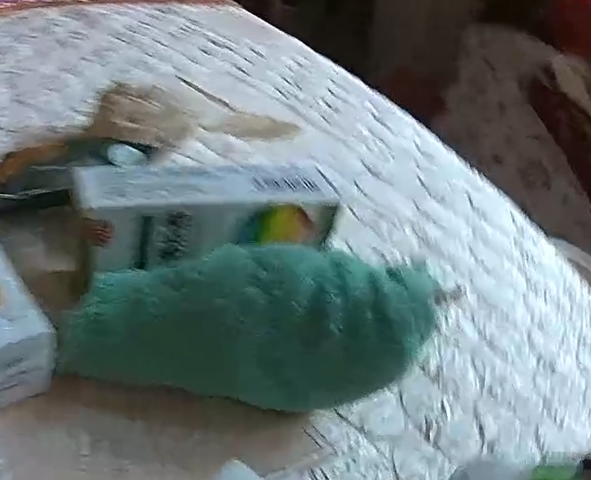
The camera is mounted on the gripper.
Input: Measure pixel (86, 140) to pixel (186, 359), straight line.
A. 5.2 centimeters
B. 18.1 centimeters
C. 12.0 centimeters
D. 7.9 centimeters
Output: C.
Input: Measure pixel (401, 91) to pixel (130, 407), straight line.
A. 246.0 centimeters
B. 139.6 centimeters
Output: B.
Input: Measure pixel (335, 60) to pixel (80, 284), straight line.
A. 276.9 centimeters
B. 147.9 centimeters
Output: B.
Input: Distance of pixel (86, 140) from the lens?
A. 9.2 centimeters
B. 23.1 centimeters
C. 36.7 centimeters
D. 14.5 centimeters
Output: B.
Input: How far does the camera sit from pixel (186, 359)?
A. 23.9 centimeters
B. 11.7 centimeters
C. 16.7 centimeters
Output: C.
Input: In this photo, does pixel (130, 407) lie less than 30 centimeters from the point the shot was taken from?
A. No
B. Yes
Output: B.
